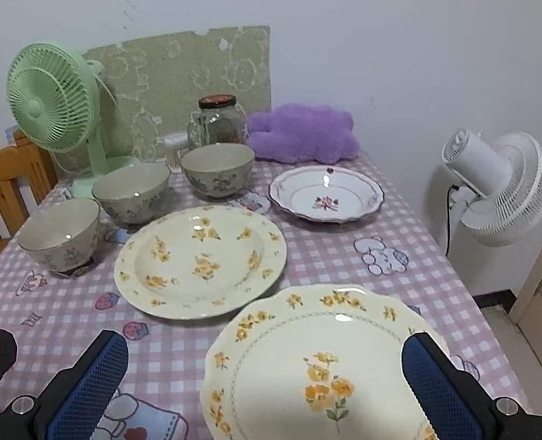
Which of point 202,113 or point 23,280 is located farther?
point 202,113

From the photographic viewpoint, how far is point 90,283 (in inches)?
15.02

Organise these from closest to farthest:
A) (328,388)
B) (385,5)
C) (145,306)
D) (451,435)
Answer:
(451,435) → (328,388) → (145,306) → (385,5)

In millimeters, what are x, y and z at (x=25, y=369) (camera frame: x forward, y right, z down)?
(260, -269, 159)

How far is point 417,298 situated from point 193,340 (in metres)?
0.252

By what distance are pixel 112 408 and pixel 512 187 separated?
78.0 centimetres

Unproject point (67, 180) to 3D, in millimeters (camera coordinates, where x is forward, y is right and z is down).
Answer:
(666, -475, -100)

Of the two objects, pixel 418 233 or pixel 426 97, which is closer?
pixel 418 233

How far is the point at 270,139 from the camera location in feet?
2.114

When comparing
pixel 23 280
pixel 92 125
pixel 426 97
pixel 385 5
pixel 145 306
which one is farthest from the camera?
pixel 426 97

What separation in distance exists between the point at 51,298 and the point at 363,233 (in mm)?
441

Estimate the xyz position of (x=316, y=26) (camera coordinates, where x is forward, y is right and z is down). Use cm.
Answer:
(60.6, 9.7, -40.9)

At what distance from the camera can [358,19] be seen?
601 millimetres

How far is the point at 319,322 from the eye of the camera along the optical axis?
0.310 meters

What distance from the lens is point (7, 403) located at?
22.0 centimetres

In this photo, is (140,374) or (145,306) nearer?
(140,374)

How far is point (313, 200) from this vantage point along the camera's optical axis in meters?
0.527

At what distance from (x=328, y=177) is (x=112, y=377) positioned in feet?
1.679

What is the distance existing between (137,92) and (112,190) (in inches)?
11.09

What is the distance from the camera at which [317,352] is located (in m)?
0.287

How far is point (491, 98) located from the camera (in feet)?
2.314

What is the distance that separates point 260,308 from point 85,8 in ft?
2.296

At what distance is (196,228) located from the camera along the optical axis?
445mm
